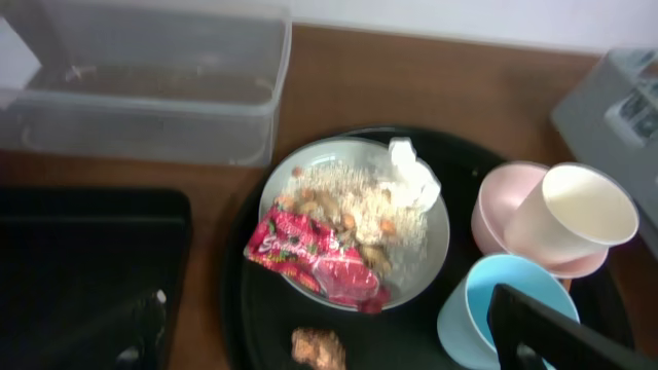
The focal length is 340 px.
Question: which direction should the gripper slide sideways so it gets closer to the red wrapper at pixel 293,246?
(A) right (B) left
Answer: B

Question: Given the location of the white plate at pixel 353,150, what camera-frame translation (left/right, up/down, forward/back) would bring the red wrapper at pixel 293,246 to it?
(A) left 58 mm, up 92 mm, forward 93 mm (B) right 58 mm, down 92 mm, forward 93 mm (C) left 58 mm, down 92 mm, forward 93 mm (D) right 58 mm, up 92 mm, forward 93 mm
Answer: D

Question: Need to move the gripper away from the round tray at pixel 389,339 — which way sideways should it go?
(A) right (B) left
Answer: B

